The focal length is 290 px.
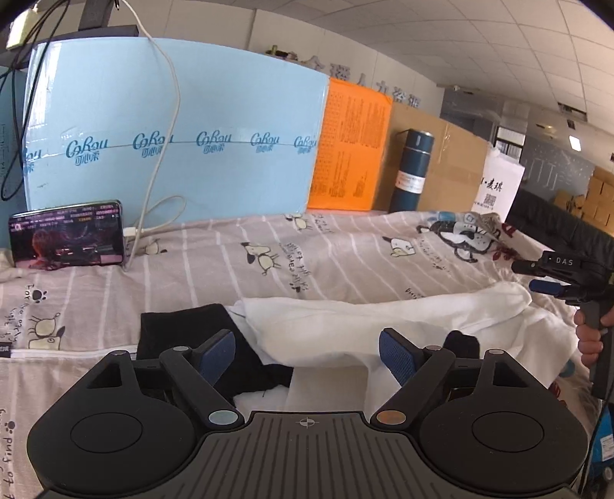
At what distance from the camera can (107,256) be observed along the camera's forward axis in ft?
0.874

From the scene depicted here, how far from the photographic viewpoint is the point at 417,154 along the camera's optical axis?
0.576 metres

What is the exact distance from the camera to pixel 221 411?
63 millimetres

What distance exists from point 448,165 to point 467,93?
619.3cm

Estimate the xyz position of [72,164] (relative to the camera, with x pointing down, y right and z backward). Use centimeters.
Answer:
(-11.5, -27.1, -23.1)

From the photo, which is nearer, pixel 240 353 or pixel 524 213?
pixel 240 353

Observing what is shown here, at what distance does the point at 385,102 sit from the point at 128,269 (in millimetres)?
595

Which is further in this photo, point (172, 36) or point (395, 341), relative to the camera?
point (172, 36)

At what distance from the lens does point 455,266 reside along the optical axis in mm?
451

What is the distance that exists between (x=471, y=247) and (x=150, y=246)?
581 millimetres

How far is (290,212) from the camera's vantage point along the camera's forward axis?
523 mm

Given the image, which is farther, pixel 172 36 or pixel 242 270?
pixel 172 36

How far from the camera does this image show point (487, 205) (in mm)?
903

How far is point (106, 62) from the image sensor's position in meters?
0.200

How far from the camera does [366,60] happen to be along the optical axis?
13.131ft

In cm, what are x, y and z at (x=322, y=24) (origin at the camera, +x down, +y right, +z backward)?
(-363.4, 21.4, -320.9)

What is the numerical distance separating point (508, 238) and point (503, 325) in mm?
280
